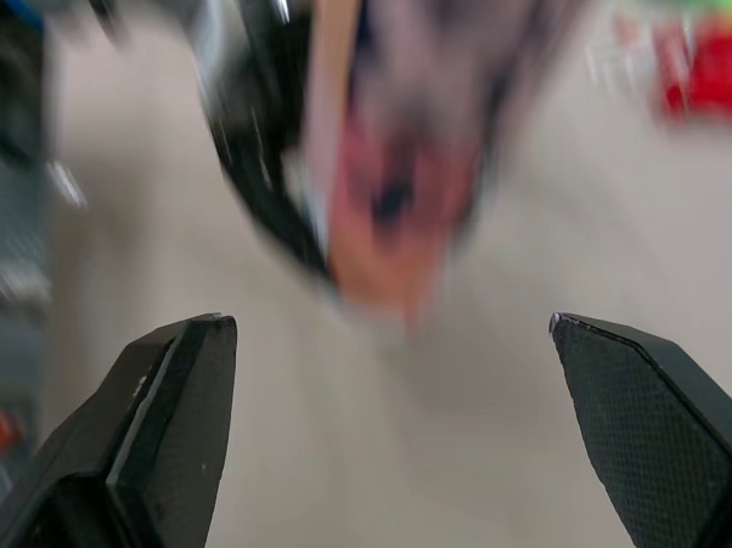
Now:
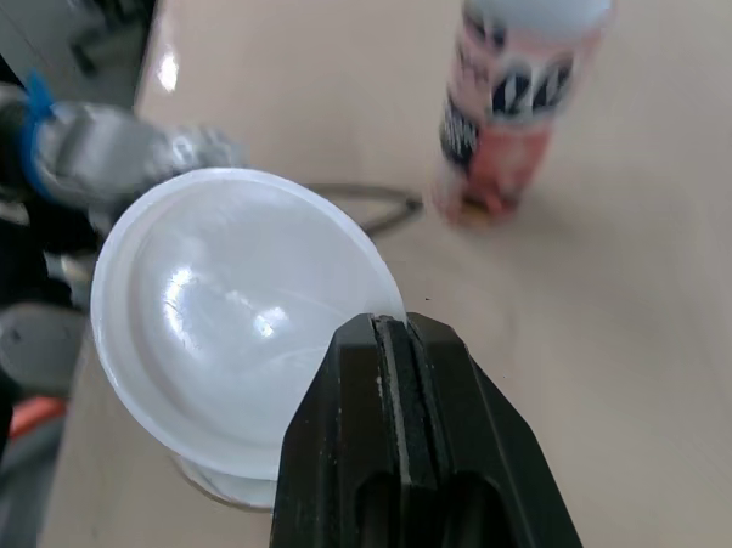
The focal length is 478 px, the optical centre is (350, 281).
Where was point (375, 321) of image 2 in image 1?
on the gripper
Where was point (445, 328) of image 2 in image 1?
on the gripper
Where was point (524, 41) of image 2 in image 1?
out of view
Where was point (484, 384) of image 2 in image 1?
on the gripper
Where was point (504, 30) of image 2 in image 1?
out of view
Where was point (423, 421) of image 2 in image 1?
on the gripper
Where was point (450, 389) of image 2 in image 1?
on the gripper
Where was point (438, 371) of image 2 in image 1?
on the gripper
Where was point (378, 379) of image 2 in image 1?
on the gripper
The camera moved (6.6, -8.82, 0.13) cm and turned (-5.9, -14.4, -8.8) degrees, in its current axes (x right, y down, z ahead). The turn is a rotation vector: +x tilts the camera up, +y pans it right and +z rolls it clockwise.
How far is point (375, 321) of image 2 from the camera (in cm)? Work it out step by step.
In image 1: it moves with the camera, so can't triangulate
Depth ≈ 8.6 cm
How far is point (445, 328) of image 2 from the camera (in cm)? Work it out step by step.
In image 1: it moves with the camera, so can't triangulate
Depth ≈ 8.2 cm
